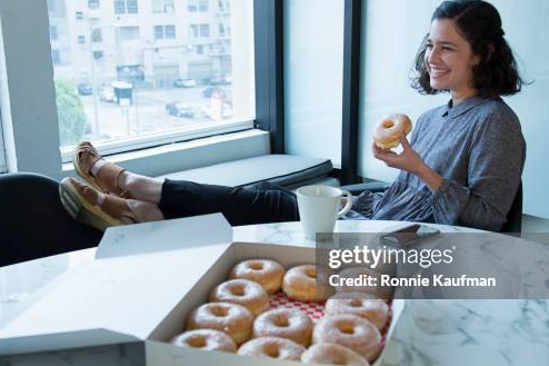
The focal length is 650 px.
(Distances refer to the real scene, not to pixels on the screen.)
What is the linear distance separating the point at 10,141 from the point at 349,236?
5.90 feet

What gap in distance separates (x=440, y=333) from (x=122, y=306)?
1.70 feet

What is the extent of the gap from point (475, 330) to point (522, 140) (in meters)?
1.01

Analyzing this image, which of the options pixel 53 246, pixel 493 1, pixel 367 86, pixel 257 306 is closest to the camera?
pixel 257 306

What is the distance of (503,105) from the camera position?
6.57 ft

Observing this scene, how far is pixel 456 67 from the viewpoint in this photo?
208cm

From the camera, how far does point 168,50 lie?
134 inches

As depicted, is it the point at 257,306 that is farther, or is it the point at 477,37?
the point at 477,37

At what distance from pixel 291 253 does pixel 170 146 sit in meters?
2.30

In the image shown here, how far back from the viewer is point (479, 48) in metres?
2.07

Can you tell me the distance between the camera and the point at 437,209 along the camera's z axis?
1878 mm

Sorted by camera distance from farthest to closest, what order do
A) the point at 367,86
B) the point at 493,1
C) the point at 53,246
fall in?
the point at 367,86
the point at 493,1
the point at 53,246

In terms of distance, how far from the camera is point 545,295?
3.99 ft

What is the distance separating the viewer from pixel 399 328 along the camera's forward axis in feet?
3.56

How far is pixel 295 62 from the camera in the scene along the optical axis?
3711 millimetres

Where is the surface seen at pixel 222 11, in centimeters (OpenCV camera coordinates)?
(-29, -96, 364)

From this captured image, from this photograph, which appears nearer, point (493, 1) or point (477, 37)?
point (477, 37)

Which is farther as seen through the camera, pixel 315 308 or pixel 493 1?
pixel 493 1

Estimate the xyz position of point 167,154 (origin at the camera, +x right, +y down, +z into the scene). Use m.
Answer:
(-0.56, -0.15, 3.33)

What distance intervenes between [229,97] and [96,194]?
6.35ft

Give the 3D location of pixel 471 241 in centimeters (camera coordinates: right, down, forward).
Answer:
(45, 14, 150)

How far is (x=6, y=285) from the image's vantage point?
126 cm

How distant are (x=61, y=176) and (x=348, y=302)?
2.10 m
